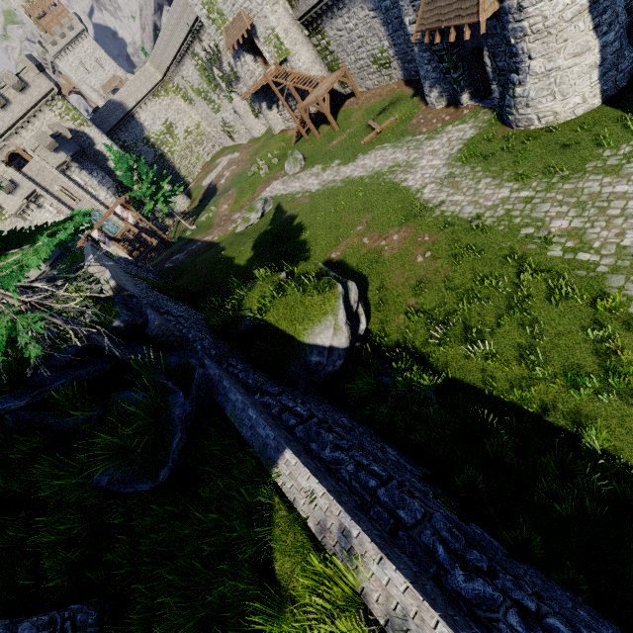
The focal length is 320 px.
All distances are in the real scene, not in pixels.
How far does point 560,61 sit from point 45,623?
20.2m

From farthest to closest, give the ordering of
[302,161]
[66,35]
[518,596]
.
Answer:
[66,35]
[302,161]
[518,596]

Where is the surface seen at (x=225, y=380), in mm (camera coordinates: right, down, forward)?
(-2240, 1562, 7750)

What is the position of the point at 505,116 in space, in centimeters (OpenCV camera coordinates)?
(886, -937, 1481)

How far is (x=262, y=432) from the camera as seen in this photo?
19.6 ft

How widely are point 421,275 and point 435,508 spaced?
9.24 metres

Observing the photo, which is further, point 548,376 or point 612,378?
point 548,376

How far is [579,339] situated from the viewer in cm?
816

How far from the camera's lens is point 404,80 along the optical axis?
2519 centimetres

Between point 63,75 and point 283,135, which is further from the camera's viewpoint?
point 63,75

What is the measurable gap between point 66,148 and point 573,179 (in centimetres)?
5165

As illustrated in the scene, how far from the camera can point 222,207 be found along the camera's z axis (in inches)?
1406

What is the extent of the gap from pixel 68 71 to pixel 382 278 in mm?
96743

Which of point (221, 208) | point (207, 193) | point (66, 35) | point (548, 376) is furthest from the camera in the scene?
point (66, 35)

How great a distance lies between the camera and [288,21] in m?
27.9

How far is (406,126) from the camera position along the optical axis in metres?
21.3

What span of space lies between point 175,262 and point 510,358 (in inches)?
1160

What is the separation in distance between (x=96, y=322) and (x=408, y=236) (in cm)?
1257

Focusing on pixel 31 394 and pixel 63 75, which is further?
pixel 63 75

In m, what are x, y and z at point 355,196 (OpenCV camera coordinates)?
(2.46, -7.56, 19.91)

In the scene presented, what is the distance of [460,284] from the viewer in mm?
11344

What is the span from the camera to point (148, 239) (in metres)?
39.9

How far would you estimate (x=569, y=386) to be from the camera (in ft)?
25.3
